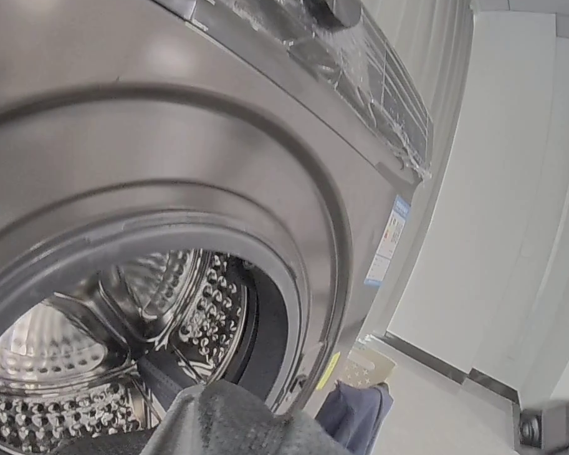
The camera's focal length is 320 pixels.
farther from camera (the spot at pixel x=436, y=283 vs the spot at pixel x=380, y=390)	spot at pixel x=436, y=283
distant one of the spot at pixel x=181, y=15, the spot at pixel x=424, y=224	spot at pixel x=424, y=224
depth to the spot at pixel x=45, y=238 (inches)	4.9
